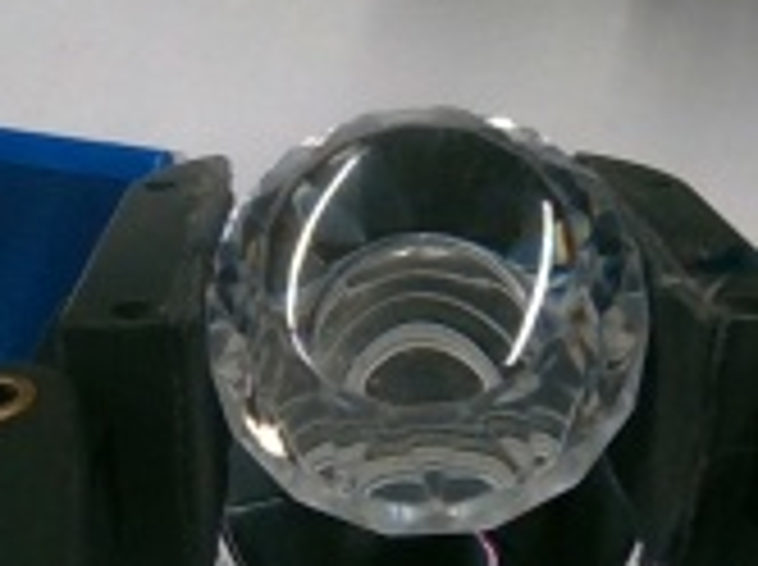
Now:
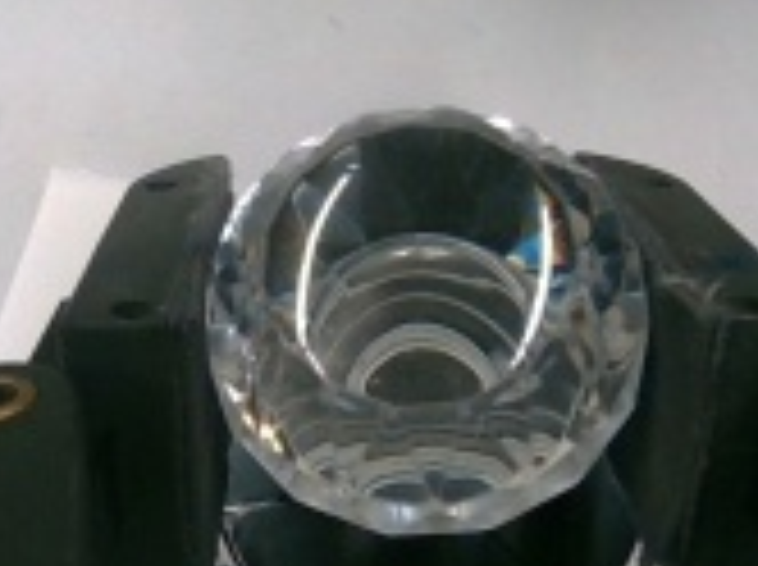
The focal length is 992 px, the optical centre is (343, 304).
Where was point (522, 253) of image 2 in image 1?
moved
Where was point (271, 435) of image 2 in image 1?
moved
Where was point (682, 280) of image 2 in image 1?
on the gripper
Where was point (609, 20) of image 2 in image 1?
[724, 123]
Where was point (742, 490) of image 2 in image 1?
on the gripper
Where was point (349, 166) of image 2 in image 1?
moved
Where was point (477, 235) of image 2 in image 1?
moved
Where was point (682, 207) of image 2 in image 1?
on the gripper
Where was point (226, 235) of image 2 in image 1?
on the gripper
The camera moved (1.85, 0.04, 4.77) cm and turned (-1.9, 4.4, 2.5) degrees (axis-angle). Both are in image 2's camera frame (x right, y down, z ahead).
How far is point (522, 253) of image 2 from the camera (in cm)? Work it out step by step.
Same point in image 1: it moved, so can't triangulate
Depth ≈ 10.1 cm
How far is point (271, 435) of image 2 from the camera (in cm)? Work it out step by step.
Same point in image 1: it moved, so can't triangulate
Depth ≈ 9.1 cm
